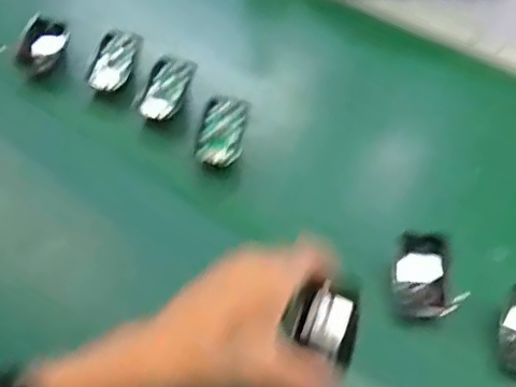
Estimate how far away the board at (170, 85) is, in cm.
67.7
